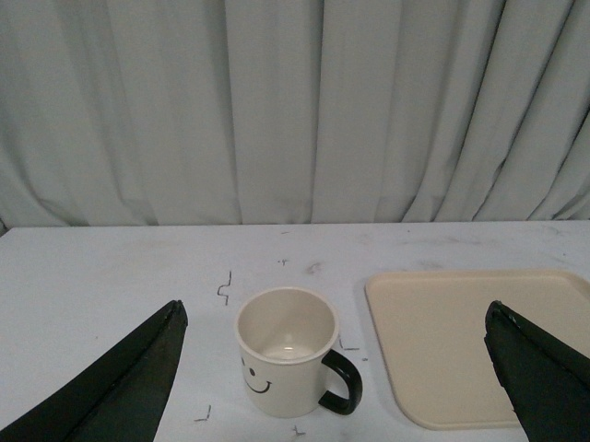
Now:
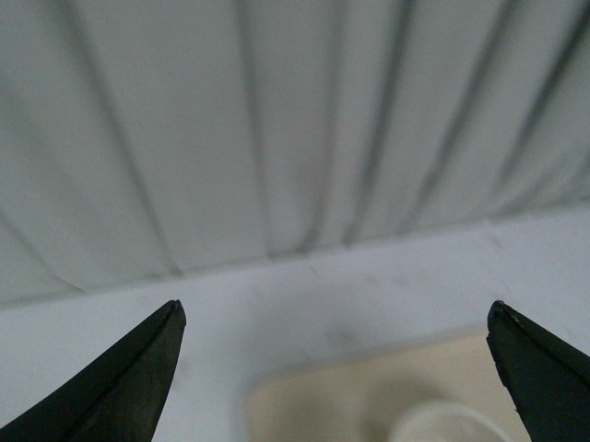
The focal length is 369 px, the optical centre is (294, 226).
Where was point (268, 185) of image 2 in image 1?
[390, 151]
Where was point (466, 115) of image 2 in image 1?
[529, 113]
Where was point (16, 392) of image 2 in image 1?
[208, 264]
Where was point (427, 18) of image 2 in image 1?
[506, 43]
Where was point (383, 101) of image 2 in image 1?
[473, 97]
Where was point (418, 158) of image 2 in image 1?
[495, 142]
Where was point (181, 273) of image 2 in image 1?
[313, 219]
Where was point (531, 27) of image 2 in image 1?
[573, 53]
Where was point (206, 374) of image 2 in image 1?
[335, 271]
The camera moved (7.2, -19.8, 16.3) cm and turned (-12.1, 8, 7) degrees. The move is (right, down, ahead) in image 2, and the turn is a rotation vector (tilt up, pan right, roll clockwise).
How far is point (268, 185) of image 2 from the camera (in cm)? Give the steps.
Match in image 1: (390, 151)
Lens distortion: small
Without the rotation = (390, 151) rotated by (12.1, -8, -7) degrees = (326, 59)
Shift in y = 59 - 185 = -126 px
Pixels from centre = 59 - 226 = -167 px
Depth = (focal length * move down - pixels from centre * move ahead) / shift = (369 * (-19.8) - (-167) * 16.3) / (-126) = (-7306.2 - (-2722.1)) / (-126) = -4584.1 / (-126) = 36.4 cm
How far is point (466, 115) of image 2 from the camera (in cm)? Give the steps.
Match in image 1: (529, 113)
Lens distortion: small
Without the rotation = (529, 113) rotated by (12.1, -8, -7) degrees = (461, 7)
Shift in y = 7 - 115 = -108 px
Pixels from centre = 7 - 226 = -219 px
Depth = (focal length * move down - pixels from centre * move ahead) / shift = (369 * (-19.8) - (-219) * 16.3) / (-108) = (-7306.2 - (-3569.7)) / (-108) = -3736.5 / (-108) = 34.6 cm
